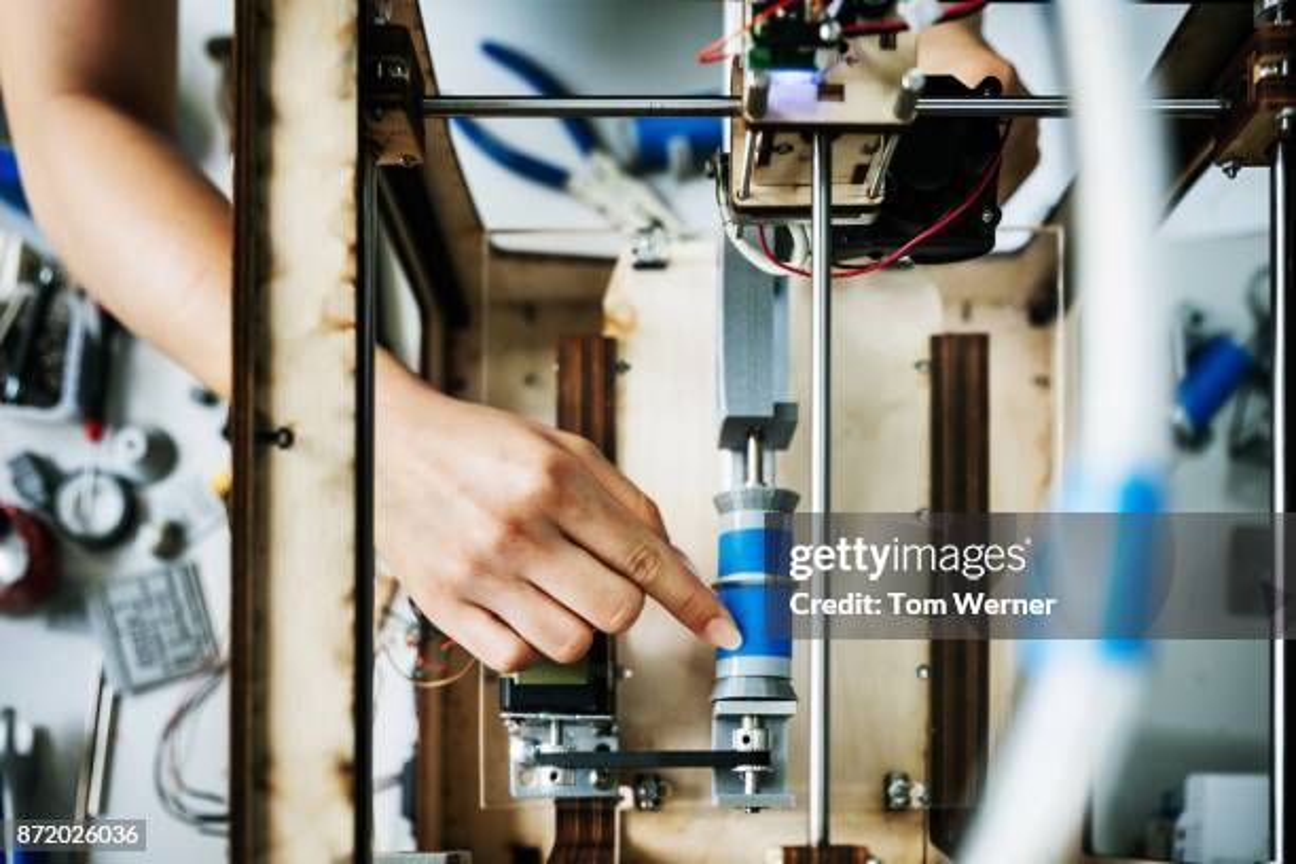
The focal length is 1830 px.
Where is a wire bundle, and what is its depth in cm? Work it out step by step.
Pixel: (172, 769)
Edges: (187, 824), (200, 674)
Apparent span = sqrt((200 - 187)**2 + (824 - 674)**2) = 151 px
Real span ~ 8.0 cm
Depth = focal length * real span / apparent span = 1830 * 8.0 / 151 = 97.0 cm
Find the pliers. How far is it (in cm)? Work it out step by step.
Pixel: (587, 174)
Edges: (481, 49), (680, 234)
Apparent span = sqrt((680 - 481)**2 + (234 - 49)**2) = 272 px
Real span ~ 15.1 cm
Depth = focal length * real span / apparent span = 1830 * 15.1 / 272 = 101.6 cm
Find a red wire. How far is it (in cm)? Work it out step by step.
Pixel: (905, 246)
Edges: (786, 272), (1002, 159)
Apparent span = sqrt((1002 - 786)**2 + (272 - 159)**2) = 244 px
Real span ~ 8.5 cm
Depth = focal length * real span / apparent span = 1830 * 8.5 / 244 = 63.8 cm
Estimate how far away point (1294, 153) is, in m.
0.633
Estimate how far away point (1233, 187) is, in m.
0.969
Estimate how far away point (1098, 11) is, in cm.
59.4
